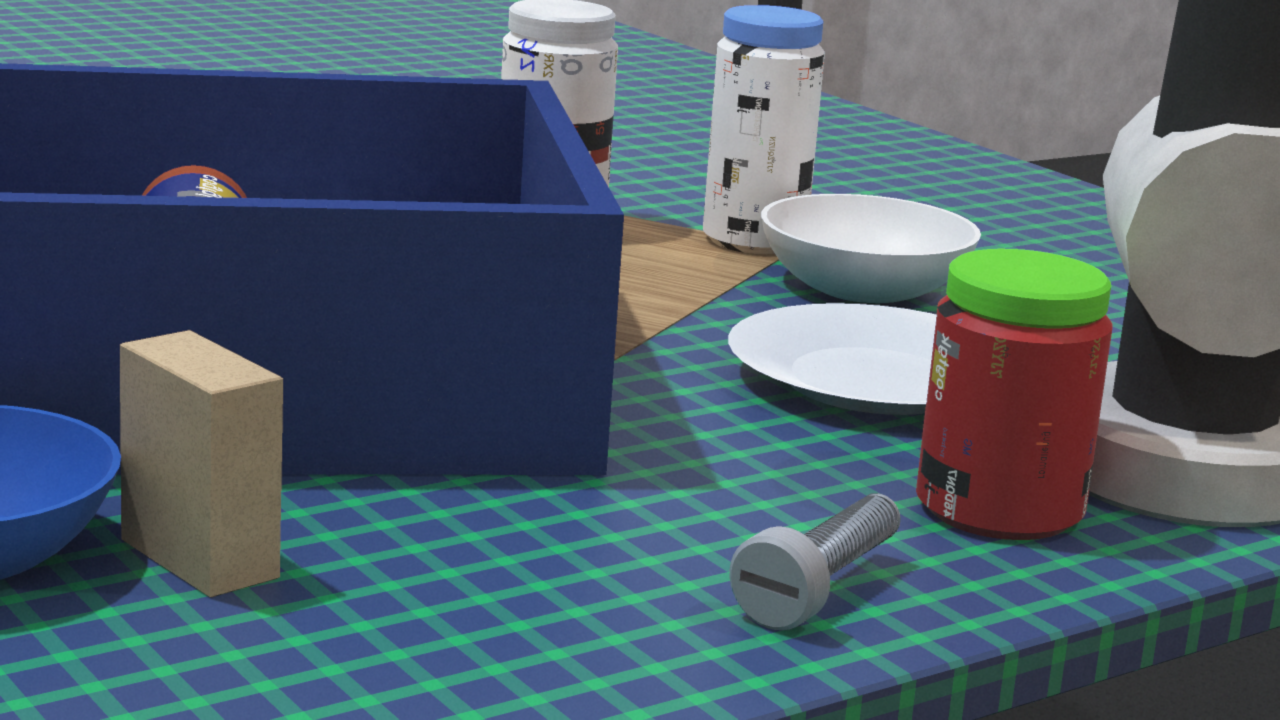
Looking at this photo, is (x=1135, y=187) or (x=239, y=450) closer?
(x=239, y=450)

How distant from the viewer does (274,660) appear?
81.5 cm

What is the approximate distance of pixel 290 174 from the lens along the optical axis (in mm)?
1185

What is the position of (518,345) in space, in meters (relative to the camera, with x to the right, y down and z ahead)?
(-0.053, -0.006, 0.975)

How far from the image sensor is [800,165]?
133.3 cm

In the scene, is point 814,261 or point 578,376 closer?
point 578,376

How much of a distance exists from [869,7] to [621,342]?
311.0 centimetres

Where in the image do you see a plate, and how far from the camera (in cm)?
[844, 354], 117.3 cm

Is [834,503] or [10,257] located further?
[834,503]

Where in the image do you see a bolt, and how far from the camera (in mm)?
(803,564), 851 mm

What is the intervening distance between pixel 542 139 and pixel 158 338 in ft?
0.973

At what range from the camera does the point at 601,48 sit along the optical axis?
1304 millimetres

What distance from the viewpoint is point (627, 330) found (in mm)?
1195

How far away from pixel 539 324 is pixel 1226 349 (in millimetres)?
298

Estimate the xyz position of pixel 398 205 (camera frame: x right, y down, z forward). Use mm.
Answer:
(-102, -65, 952)

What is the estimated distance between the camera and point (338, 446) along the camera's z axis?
38.46 inches

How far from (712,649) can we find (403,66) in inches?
40.07

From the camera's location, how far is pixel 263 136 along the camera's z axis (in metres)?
1.176

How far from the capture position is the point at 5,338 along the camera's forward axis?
0.937 metres
